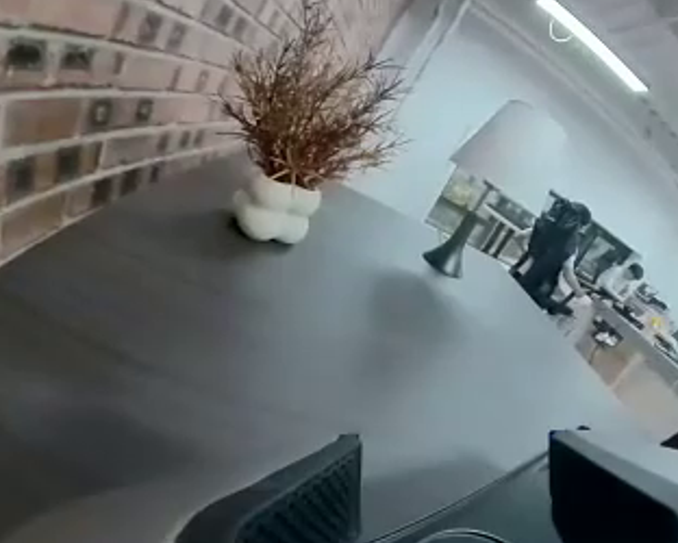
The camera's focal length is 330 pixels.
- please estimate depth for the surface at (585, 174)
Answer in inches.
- 118.1 in.
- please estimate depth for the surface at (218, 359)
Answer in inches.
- 10.0 in.
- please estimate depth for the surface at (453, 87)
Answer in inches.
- 116.7 in.
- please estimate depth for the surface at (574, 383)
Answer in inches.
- 17.2 in.
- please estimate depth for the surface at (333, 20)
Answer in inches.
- 43.4 in.
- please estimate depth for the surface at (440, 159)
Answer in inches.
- 129.4 in.
